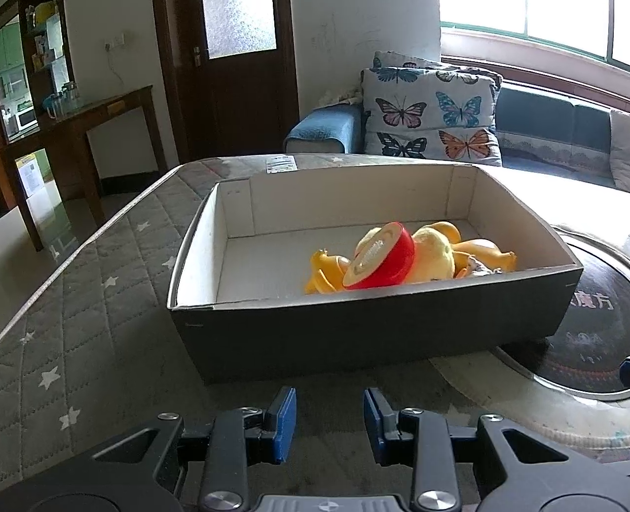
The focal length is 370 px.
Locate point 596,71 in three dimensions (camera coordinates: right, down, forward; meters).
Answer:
(1.896, -1.386, 1.747)

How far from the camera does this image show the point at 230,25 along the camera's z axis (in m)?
2.070

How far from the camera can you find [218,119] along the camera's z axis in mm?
2293

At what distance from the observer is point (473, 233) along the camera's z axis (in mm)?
374

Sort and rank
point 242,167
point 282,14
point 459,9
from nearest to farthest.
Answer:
1. point 242,167
2. point 282,14
3. point 459,9

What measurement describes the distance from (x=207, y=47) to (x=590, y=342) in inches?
101.12

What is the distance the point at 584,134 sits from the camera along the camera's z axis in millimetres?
1478

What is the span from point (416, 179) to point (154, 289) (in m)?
0.289

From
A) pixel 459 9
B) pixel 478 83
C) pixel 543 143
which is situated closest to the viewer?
pixel 478 83

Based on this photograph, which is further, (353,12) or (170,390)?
(353,12)

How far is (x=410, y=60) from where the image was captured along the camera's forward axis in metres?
1.547

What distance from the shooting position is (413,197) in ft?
1.246

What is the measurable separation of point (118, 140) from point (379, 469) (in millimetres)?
2749

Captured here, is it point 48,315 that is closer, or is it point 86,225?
point 48,315

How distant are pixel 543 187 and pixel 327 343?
0.487 meters

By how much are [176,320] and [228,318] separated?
0.107ft

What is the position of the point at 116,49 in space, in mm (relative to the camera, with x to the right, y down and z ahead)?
(-1325, -1432, 1915)

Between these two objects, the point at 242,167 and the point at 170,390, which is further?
the point at 242,167

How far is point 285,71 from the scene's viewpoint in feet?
6.253

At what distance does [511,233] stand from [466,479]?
0.230m

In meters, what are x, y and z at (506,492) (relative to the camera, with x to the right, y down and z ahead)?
(0.037, 0.044, 0.052)

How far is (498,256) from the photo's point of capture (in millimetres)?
254

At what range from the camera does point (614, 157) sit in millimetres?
1424
